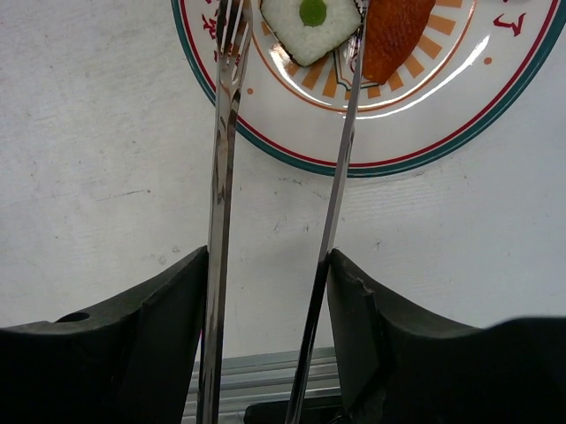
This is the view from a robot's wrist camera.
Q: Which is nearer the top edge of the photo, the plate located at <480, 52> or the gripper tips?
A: the plate located at <480, 52>
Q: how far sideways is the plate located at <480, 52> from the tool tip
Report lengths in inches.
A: 4.5 inches right
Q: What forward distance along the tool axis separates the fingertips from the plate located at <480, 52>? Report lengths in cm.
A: 10.7 centimetres
